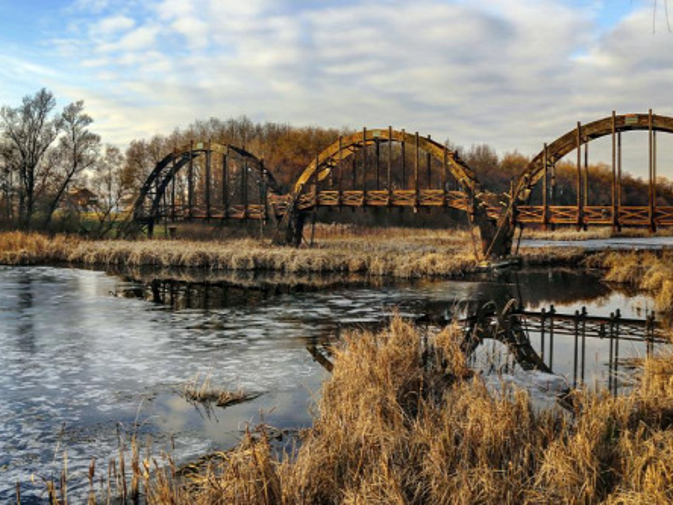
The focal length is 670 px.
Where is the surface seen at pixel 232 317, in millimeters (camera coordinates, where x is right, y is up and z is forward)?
(-2648, -1674, 17390)

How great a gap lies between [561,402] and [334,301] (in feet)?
39.5

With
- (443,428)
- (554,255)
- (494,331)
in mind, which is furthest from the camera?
(554,255)

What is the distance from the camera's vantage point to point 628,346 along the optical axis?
1313 centimetres

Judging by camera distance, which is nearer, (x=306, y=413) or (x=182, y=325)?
(x=306, y=413)

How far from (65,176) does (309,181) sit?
24296mm

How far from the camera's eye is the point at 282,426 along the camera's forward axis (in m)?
8.12

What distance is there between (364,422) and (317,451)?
0.85m

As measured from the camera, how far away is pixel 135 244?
1508 inches

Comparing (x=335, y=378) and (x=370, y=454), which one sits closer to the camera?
(x=370, y=454)

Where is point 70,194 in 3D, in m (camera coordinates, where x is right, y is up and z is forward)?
(-20.62, 4.49, 53.68)

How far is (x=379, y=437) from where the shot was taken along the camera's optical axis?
6.43 meters

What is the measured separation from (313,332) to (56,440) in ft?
24.9

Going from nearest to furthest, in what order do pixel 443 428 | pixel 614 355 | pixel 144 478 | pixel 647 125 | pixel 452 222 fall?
pixel 144 478 → pixel 443 428 → pixel 614 355 → pixel 647 125 → pixel 452 222

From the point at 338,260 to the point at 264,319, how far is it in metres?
13.4

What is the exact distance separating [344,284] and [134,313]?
8866 millimetres

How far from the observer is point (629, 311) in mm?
18120

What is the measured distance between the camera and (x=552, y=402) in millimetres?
8882

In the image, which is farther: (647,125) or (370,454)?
(647,125)

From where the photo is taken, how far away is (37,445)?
765 cm

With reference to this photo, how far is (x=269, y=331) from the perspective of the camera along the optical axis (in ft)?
49.9

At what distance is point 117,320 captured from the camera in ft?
56.1

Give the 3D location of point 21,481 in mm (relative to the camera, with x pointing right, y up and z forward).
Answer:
(-2990, -2185, 6616)
